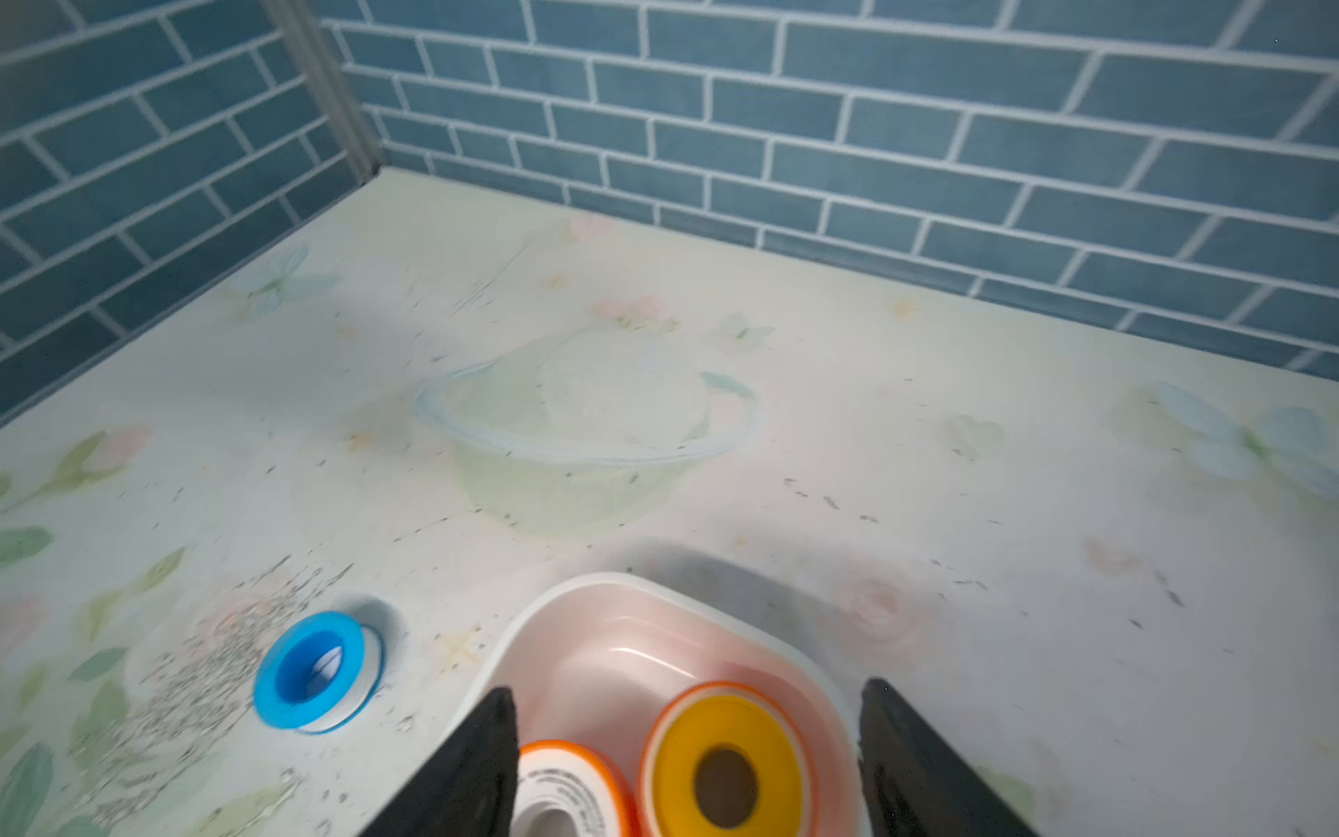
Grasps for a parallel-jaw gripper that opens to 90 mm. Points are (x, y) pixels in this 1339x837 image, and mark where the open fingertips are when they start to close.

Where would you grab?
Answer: [[279, 756], [375, 606]]

